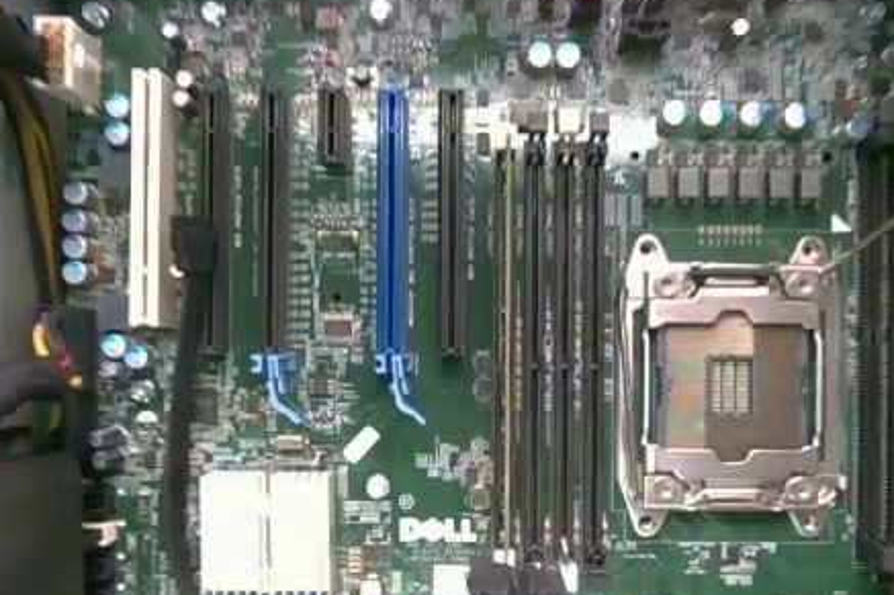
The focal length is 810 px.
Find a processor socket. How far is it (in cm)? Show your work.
Location: (731, 383)
Opposite edges: (731, 264), (731, 510)
Size in pixels = 510 - 264 = 246 px
Real size ≈ 8.3 cm
Depth = focal length × real size / size in pixels = 810 × 8.3 / 246 = 27.3 cm
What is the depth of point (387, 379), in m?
0.279
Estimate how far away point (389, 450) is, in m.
0.279
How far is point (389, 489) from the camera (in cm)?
27.9
